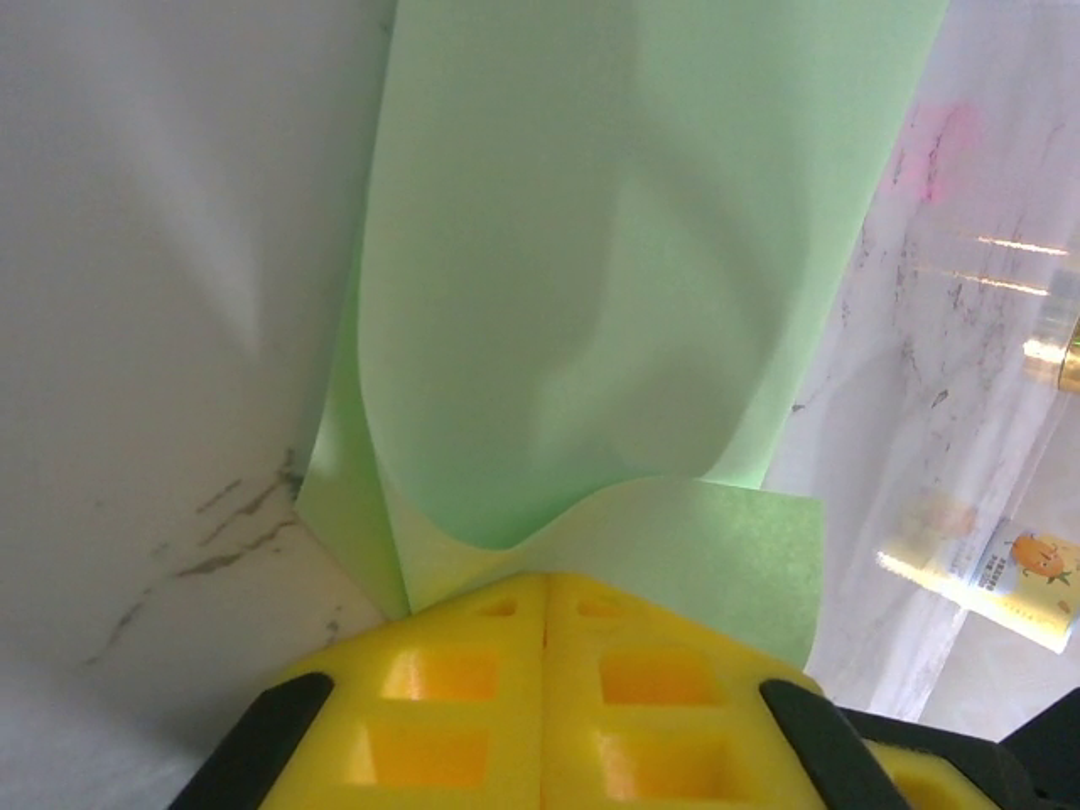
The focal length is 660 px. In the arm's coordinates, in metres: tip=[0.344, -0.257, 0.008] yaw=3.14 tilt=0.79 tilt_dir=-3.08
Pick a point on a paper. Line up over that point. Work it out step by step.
Paper: pixel (620, 189)
Where the gripper would land: (544, 608)
Gap right in the image ≈ 0.011 m
Gap up in the image ≈ 0.057 m
Image right, in the arm's axes = (cos(yaw), sin(yaw)) = (cos(3.14), sin(3.14)) = (-1.000, 0.002)
Image up, in the arm's axes = (-sin(yaw), cos(yaw)) = (-0.002, -1.000)
Move = gap right · image right + gap up · image up = 0.011 · (-1.000, 0.002) + 0.057 · (-0.002, -1.000) = (-0.011, -0.057) m
Target = tip + move = (0.344, -0.257) + (-0.011, -0.057) = (0.333, -0.314) m
Length of the move = √((-0.011)² + (-0.057)²) = 0.058 m
Already lined up (within 0.02 m)? 0.058 ≥ 0.02, so no
